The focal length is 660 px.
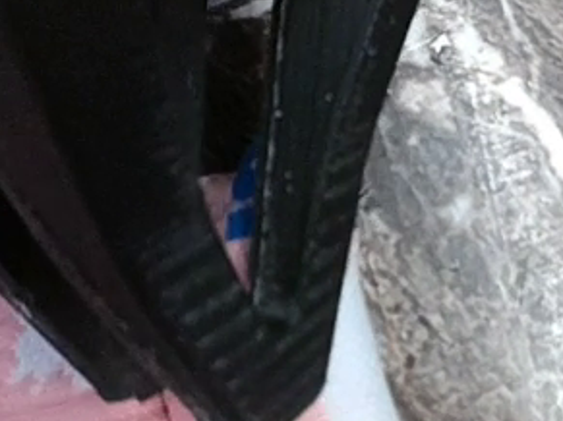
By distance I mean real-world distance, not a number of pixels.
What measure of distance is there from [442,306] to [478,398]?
0.017 metres

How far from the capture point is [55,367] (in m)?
0.098

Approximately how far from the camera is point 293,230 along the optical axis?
7.1cm

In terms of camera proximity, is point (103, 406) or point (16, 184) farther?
point (103, 406)

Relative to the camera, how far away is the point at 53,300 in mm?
77

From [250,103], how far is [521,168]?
48 mm

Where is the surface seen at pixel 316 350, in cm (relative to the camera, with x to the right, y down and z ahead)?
(0.4, 1.6, 7.3)

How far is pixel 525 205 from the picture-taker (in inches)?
4.22

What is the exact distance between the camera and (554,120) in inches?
4.33

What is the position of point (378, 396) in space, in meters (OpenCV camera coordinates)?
(0.012, 0.024, 0.083)

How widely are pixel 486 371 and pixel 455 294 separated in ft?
0.045

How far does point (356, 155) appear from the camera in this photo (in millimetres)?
70

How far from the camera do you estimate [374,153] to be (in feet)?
0.363

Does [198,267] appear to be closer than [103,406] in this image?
Yes

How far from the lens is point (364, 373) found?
0.081 metres

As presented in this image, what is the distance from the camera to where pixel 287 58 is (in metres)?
0.070

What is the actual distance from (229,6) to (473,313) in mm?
69

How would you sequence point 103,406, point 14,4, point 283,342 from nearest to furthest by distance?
1. point 14,4
2. point 283,342
3. point 103,406

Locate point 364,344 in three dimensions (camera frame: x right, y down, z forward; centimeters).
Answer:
(1.0, 1.7, 8.2)

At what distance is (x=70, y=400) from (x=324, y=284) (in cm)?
4.9

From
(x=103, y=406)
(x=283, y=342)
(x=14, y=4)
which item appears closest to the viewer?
(x=14, y=4)

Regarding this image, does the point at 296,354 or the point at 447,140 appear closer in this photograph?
the point at 296,354

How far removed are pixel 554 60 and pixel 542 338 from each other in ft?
0.166
